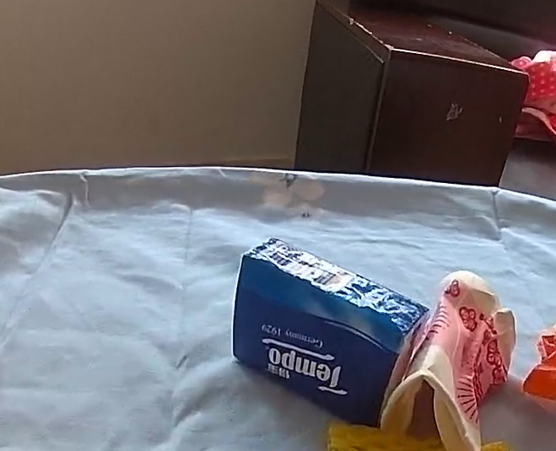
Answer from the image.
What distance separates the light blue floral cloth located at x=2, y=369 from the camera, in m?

Looks like 0.220 meters.

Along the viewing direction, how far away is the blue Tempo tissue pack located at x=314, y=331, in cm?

Close to 19.3 centimeters.

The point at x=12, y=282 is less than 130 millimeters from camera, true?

no

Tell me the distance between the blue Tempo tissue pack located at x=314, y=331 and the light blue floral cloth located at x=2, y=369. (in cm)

~15.4 centimeters

